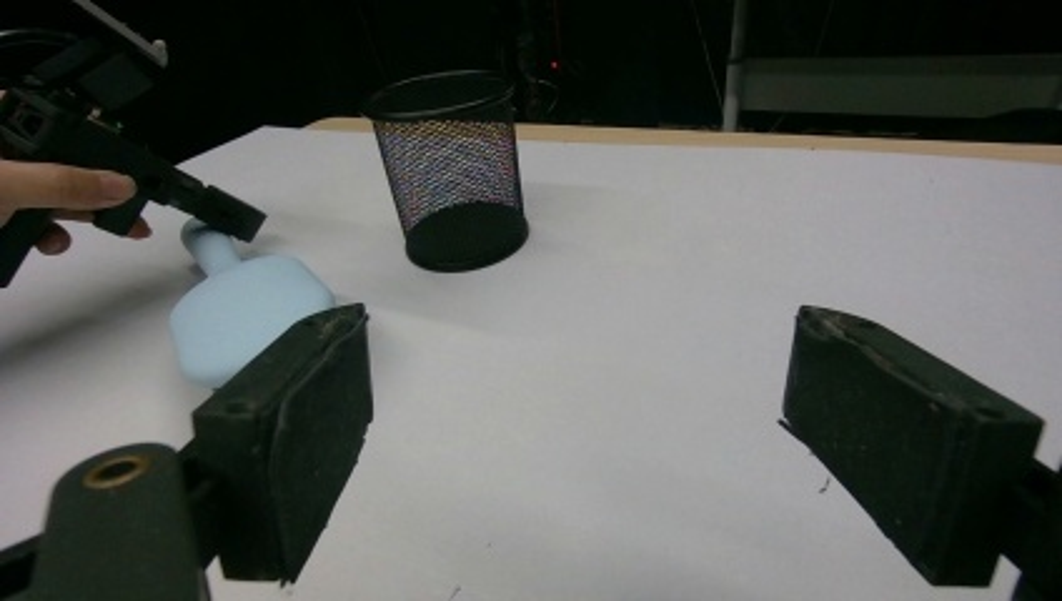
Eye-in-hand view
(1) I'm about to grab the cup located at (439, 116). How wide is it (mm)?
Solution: Approximately 74 mm.
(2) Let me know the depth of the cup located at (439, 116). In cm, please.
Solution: Around 27.9 cm.
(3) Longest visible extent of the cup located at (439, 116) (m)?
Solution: close to 0.121 m
